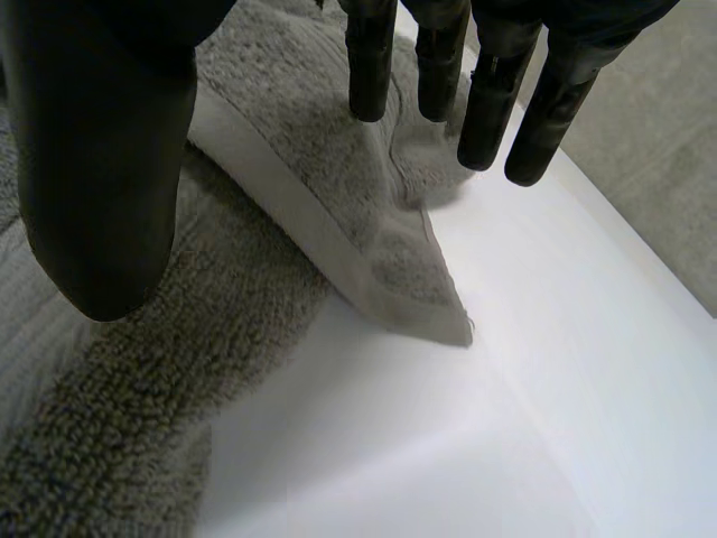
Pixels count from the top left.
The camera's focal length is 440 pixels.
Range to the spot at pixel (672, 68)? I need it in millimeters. about 629 mm
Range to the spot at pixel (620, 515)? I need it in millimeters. about 296 mm
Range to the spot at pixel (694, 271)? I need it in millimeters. about 615 mm
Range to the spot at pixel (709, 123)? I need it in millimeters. about 600 mm
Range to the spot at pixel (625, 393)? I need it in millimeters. about 379 mm
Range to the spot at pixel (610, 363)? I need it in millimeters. about 395 mm
